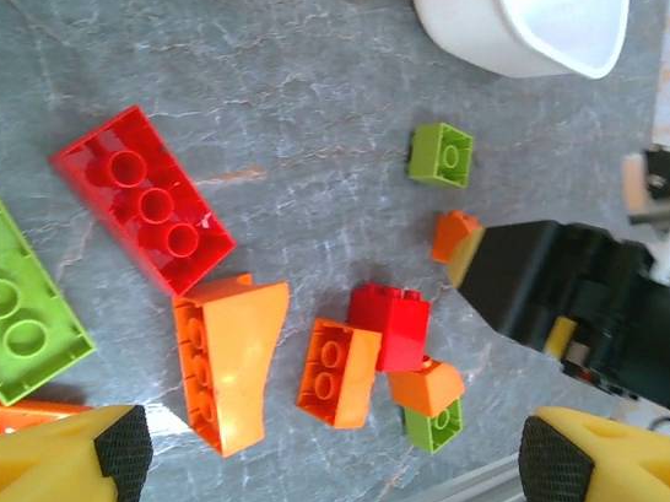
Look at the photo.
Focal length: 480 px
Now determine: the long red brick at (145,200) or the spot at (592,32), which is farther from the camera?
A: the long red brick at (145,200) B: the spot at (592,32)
B: the spot at (592,32)
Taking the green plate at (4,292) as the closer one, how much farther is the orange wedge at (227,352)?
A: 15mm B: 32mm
B: 32mm
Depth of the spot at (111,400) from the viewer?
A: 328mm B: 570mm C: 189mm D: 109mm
C: 189mm
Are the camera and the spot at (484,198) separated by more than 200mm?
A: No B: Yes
B: Yes
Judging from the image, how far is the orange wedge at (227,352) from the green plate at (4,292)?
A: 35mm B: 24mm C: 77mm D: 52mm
C: 77mm
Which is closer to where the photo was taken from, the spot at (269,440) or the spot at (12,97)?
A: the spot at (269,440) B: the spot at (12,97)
B: the spot at (12,97)
